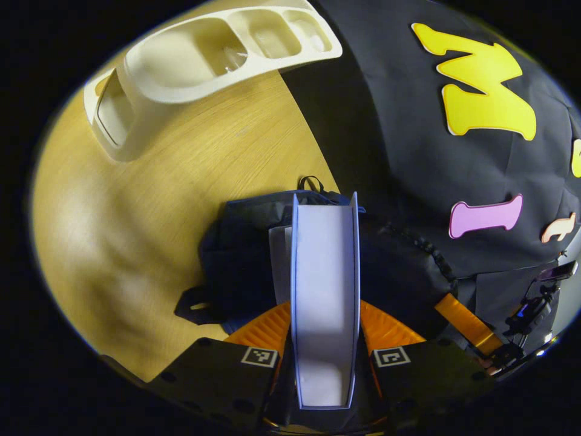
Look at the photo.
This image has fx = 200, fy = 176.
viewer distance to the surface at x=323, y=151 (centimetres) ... 46
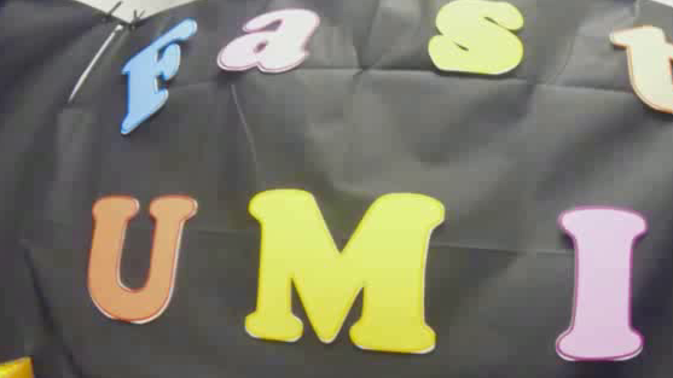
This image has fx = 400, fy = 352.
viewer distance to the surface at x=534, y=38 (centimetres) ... 73
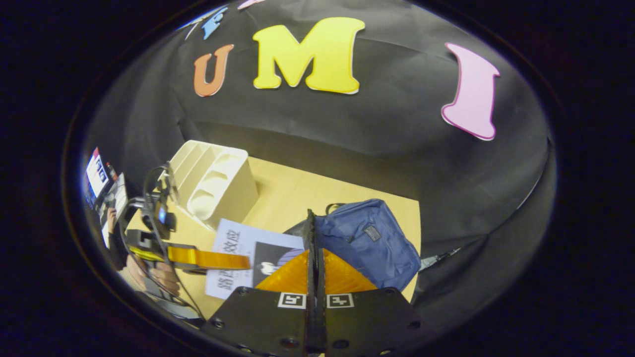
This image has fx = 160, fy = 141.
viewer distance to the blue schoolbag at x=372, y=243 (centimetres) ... 37
